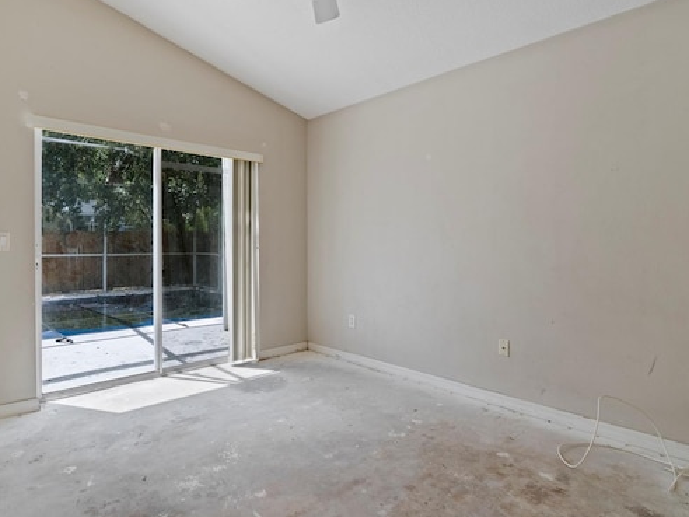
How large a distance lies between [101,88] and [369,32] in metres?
2.04

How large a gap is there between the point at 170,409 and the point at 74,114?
2232 mm

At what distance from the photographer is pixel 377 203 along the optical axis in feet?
12.9

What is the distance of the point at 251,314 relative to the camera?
4207 millimetres

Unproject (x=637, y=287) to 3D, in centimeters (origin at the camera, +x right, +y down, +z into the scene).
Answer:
(167, 17, 258)

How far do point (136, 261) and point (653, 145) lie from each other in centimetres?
366

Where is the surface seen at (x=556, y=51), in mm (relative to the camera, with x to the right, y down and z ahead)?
(1348, -1326, 2810)

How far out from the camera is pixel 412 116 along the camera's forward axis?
11.9 ft

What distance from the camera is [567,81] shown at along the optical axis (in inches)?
109

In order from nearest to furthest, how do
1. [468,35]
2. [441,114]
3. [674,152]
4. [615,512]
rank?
1. [615,512]
2. [674,152]
3. [468,35]
4. [441,114]

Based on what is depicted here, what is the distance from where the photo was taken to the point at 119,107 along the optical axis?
3247mm

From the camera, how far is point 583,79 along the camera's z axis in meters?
2.71

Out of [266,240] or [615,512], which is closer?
[615,512]

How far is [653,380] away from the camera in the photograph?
8.33 feet

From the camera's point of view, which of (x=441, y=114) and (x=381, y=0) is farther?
(x=441, y=114)

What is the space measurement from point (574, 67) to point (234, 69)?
2.67 meters

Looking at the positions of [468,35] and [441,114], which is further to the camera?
[441,114]

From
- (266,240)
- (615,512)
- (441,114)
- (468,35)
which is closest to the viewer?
(615,512)

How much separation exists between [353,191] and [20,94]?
107 inches

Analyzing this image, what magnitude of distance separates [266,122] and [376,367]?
102 inches

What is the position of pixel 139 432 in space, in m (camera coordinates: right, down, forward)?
(-1.26, 1.06, 2.60)

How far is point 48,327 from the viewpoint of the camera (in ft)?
10.3

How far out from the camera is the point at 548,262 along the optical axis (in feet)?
9.55
